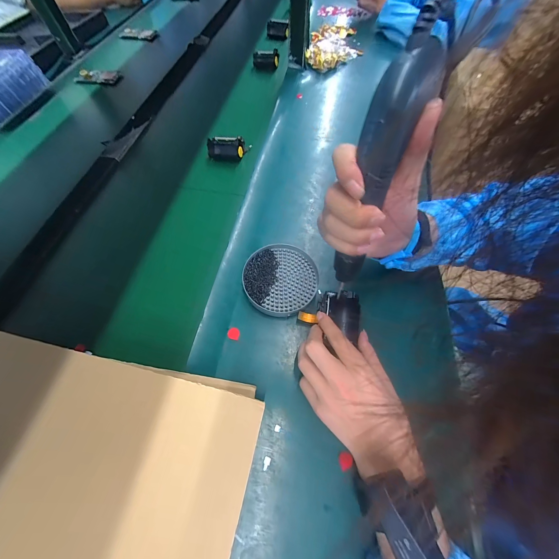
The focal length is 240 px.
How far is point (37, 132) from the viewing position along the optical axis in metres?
0.65

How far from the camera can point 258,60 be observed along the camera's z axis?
695mm

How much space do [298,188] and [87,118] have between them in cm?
85.6

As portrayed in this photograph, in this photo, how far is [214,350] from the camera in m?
0.33

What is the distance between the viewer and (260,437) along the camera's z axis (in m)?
0.28

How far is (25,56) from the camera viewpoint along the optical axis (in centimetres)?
58.8

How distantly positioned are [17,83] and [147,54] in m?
0.73

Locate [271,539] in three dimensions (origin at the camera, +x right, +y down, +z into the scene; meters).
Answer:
(-0.009, 0.269, 0.247)

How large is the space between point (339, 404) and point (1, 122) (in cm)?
93.1

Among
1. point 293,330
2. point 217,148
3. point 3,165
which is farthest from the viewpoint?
point 3,165

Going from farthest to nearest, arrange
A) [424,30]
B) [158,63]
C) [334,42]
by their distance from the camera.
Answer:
[158,63], [334,42], [424,30]

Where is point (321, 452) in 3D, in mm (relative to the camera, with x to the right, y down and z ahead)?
(49, 203, 280)

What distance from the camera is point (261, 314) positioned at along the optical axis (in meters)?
0.35

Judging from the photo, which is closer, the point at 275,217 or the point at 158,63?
the point at 275,217

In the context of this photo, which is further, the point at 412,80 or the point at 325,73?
the point at 325,73

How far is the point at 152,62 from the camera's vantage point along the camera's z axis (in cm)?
109.1

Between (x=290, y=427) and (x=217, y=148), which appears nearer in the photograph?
(x=290, y=427)

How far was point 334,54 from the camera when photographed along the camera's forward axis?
685 mm

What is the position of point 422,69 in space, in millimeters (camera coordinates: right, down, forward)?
(103, -151, 172)

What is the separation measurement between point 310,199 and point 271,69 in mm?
535

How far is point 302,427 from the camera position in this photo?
0.955 ft

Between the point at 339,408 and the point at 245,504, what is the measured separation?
145 mm

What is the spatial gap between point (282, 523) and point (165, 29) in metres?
1.78
